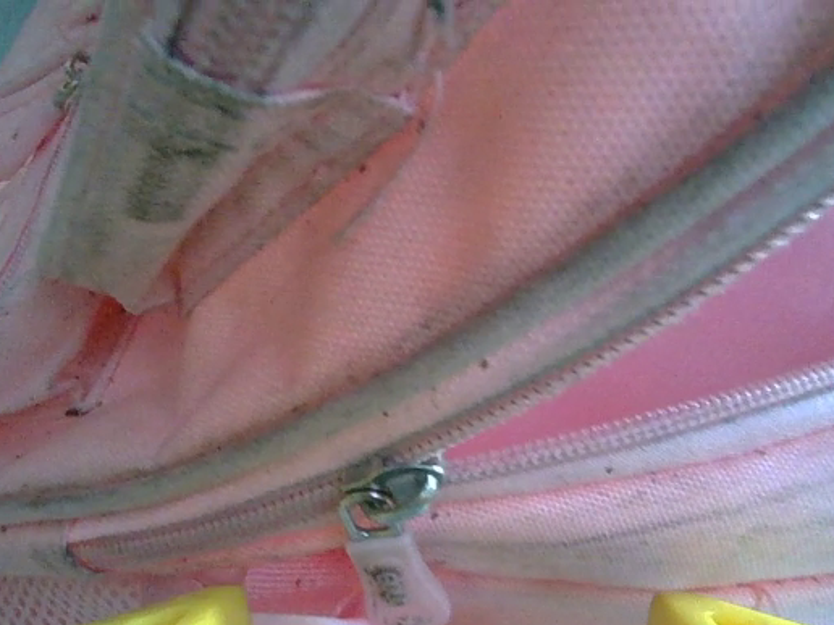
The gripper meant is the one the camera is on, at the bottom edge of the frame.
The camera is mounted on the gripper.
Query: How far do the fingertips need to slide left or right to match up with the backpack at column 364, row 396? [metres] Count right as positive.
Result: -0.011
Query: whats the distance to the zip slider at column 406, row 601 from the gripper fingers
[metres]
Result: 0.008
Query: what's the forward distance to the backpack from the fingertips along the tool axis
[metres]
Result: 0.006
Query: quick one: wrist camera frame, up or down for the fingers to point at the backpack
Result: up
